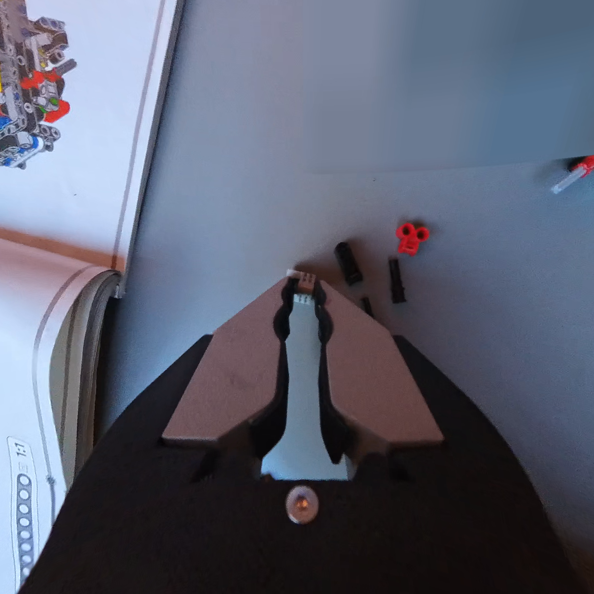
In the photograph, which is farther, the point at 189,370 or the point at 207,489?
the point at 189,370

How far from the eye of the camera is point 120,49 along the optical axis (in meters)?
0.146

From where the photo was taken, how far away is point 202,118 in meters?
0.152

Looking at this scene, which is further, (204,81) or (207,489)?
(204,81)

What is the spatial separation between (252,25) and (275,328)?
159 millimetres

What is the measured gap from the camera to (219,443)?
6.3 cm

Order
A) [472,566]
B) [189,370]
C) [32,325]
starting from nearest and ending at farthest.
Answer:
[472,566]
[189,370]
[32,325]

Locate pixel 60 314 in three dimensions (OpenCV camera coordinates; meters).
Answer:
(-0.097, 0.007, 0.118)

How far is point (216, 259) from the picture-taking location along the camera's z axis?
155 mm

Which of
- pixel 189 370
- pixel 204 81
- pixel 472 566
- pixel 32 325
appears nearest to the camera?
pixel 472 566

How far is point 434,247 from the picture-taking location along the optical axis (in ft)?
0.509

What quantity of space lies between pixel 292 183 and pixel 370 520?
0.147m

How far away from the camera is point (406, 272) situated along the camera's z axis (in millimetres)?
156

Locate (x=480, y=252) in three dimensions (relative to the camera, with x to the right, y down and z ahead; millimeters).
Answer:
(103, -24, 155)

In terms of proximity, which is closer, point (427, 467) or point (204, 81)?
point (427, 467)

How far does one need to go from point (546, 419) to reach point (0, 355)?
0.919 ft

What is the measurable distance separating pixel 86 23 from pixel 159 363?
173 mm

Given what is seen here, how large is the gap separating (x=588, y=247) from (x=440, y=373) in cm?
15.3

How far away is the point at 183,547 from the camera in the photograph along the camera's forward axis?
4.4cm

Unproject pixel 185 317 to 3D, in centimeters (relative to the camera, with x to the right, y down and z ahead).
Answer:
(-6.1, 1.2, 15.6)

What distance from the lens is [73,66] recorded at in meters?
0.146

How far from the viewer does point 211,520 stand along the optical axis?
0.153ft

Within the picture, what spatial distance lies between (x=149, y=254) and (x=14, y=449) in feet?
0.362
